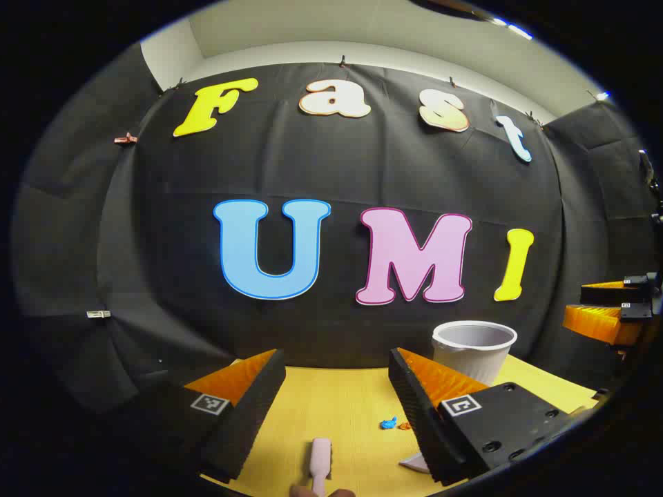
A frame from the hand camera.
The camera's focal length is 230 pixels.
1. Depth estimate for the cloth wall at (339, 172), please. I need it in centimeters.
57.3
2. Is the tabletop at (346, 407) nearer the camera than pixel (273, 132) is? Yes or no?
yes
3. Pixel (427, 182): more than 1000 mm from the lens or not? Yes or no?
no
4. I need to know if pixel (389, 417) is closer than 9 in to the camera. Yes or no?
no
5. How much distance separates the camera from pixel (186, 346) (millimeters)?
568
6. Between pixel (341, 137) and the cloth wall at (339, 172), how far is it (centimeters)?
13.1
